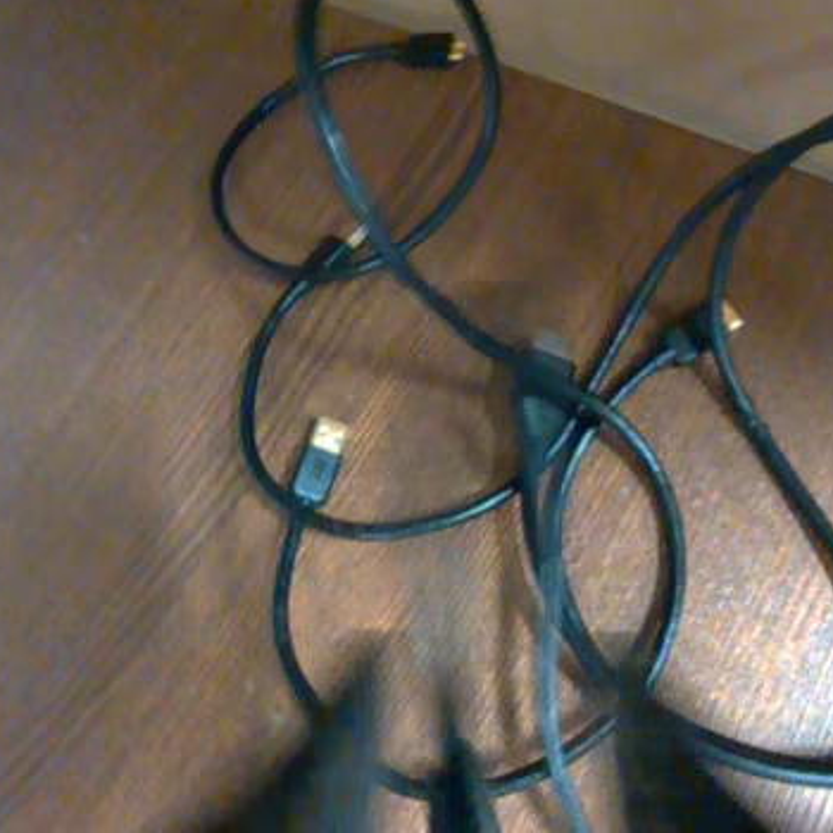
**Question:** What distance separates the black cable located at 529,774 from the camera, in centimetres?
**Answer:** roughly 24.0 cm

